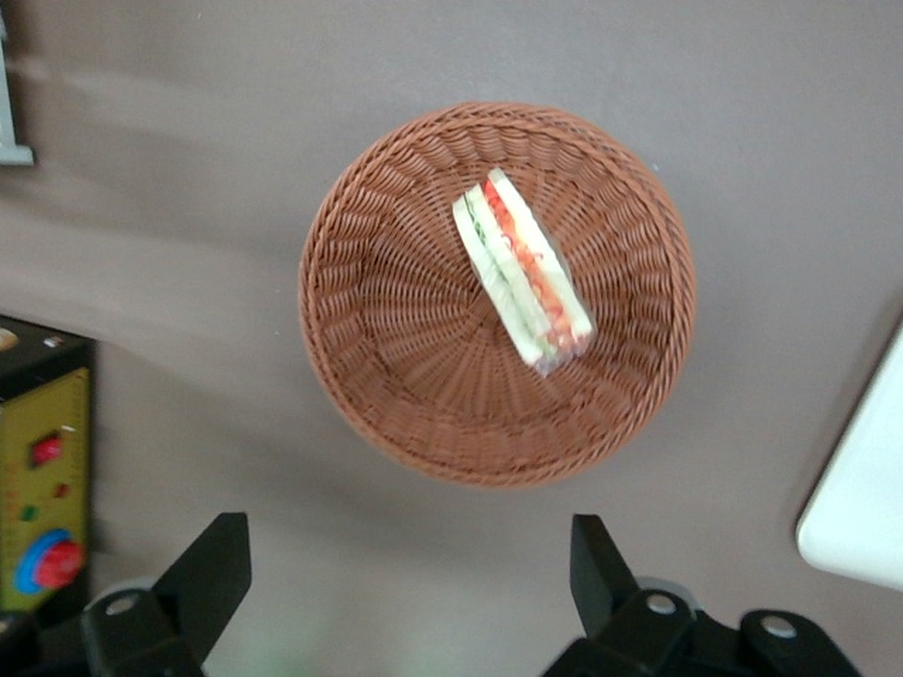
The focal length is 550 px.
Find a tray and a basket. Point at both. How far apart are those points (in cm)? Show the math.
Tray: pixel (861, 508), depth ≈ 48.0 cm
Basket: pixel (381, 325), depth ≈ 46.4 cm
Offset across the image ≈ 45.0 cm
Depth offset = 48.0 - 46.4 = 1.6 cm
Straight-line distance = √(offset across the image² + depth offset²) = √(45.0² + 1.6²) = 45.0 cm
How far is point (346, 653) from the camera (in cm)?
59.3
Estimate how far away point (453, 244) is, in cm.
43.2
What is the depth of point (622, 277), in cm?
43.2
